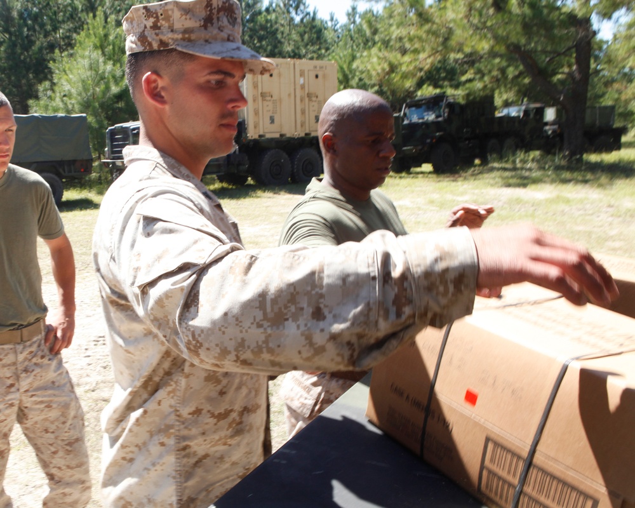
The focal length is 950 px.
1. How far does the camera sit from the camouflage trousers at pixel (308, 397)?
Roughly 4171 millimetres from the viewpoint.
